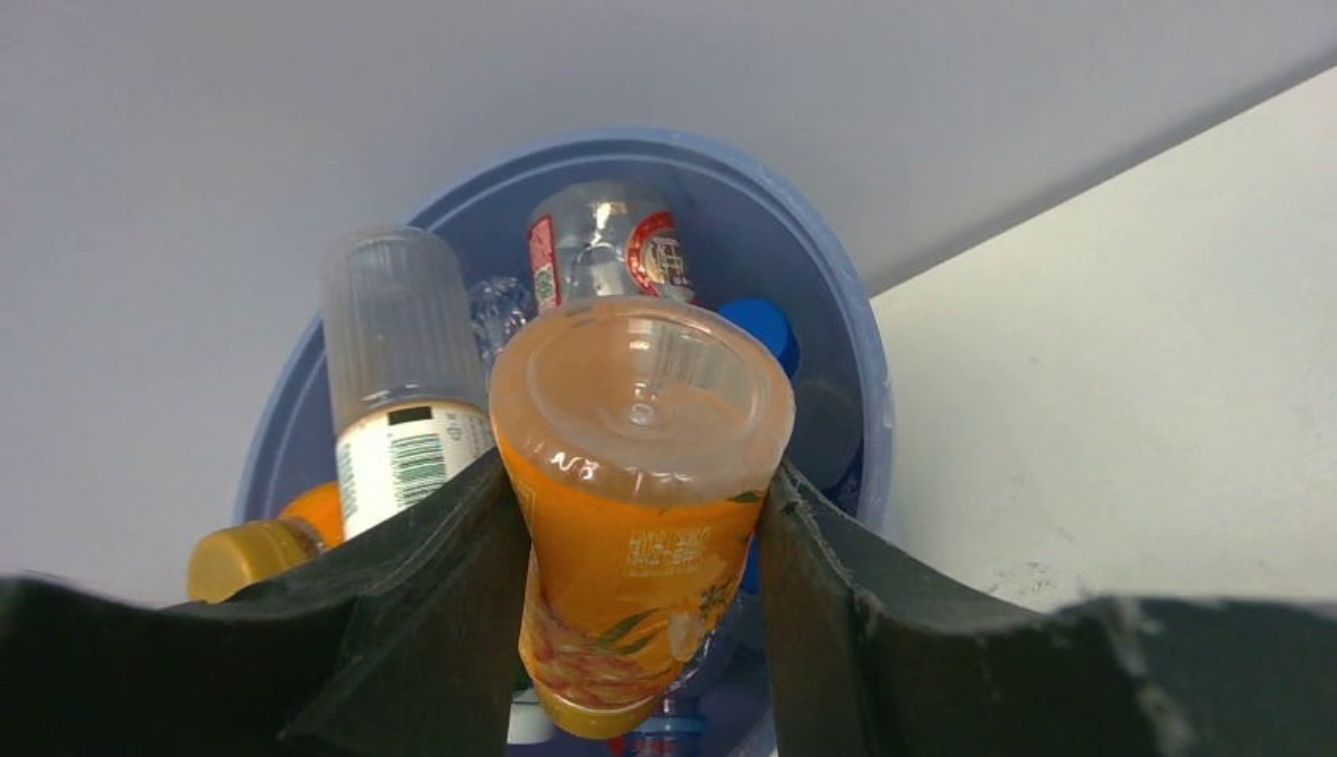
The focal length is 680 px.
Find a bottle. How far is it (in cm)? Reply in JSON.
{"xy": [642, 418], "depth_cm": 11.8}
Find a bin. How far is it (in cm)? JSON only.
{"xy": [763, 248], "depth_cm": 23.3}
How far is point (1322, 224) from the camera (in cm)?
38.0
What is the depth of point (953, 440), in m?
0.423
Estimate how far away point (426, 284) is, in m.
0.255
